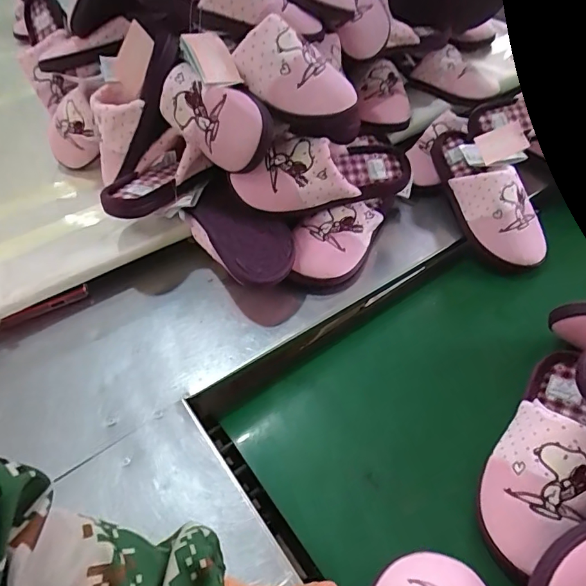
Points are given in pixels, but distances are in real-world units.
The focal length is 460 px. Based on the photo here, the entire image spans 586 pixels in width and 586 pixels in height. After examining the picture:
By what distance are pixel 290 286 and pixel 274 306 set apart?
0.039 meters

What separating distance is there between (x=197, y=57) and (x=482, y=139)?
0.394m

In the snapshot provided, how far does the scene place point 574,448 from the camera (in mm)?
407

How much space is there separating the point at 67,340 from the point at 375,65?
59.5 centimetres

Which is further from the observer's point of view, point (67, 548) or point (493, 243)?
point (493, 243)

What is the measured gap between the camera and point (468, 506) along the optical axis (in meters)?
0.465

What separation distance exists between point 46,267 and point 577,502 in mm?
673

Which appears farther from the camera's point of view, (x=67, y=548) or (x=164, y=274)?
(x=164, y=274)

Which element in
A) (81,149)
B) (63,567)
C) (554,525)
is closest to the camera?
(63,567)

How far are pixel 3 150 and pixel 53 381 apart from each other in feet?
1.969

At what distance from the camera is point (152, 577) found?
0.284m

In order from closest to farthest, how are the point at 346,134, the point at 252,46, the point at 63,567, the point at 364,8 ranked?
the point at 63,567 < the point at 252,46 < the point at 346,134 < the point at 364,8

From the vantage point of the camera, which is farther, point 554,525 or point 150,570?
point 554,525

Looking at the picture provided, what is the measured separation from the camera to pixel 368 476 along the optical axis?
500 millimetres

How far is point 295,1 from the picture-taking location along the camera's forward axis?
51.9 cm

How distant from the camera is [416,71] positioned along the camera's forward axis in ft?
2.489

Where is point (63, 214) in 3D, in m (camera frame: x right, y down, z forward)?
(-0.347, -0.119, 0.689)

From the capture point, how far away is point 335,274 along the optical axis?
1.990ft

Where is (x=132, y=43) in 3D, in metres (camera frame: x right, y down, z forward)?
(-0.195, -0.302, 0.553)

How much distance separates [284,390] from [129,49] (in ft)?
1.532

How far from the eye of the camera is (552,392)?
0.498 m

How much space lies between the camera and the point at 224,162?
0.564 m

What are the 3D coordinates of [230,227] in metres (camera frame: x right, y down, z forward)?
(-0.080, -0.084, 0.591)
